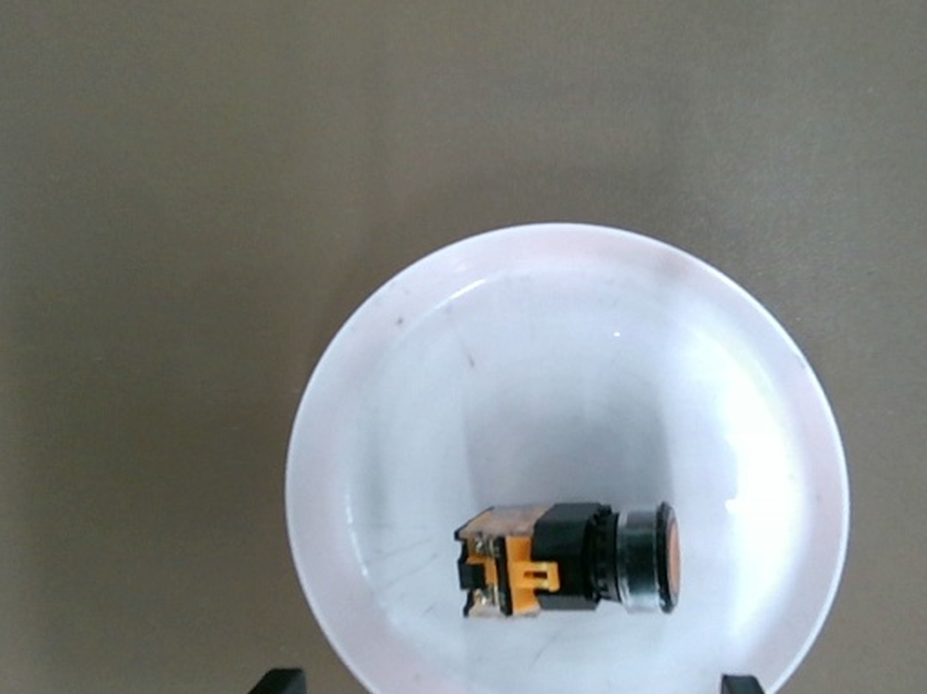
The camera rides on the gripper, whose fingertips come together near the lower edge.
Is the plate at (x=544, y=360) within a radius of 300 mm around the gripper fingertips?
A: Yes
B: No
-> A
